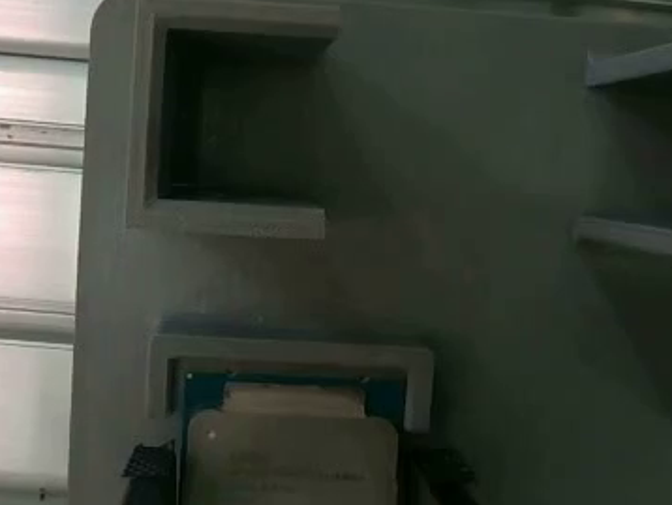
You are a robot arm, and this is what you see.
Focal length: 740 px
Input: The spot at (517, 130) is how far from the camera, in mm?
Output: 164 mm
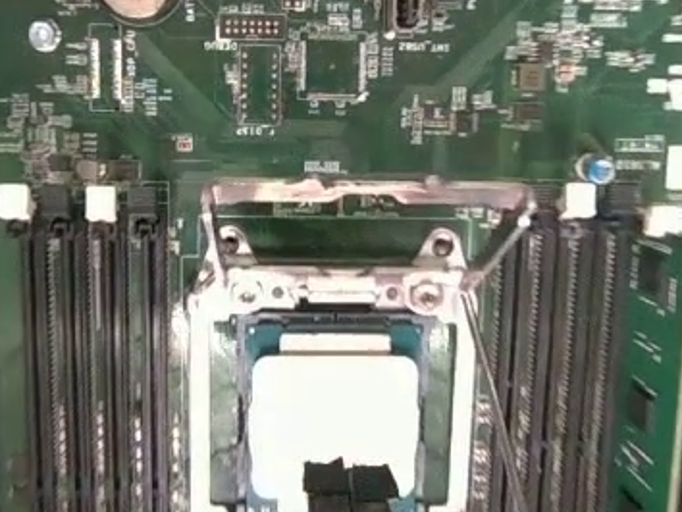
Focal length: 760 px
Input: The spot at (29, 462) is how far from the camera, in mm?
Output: 205 mm
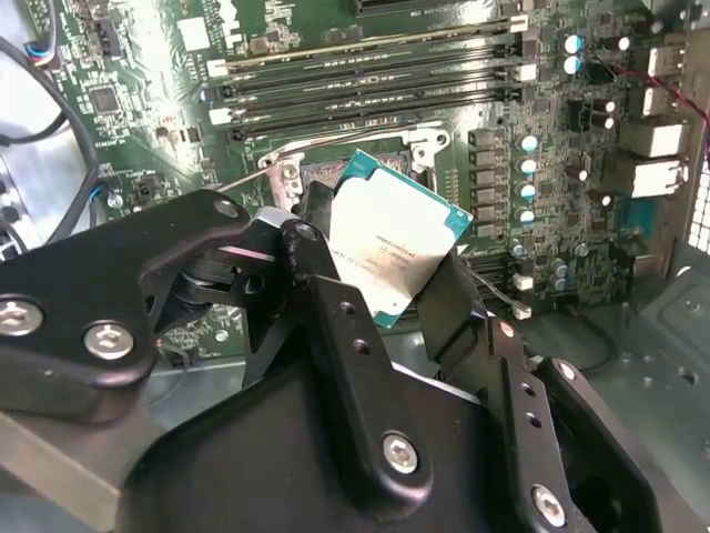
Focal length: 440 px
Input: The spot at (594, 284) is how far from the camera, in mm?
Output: 278 mm
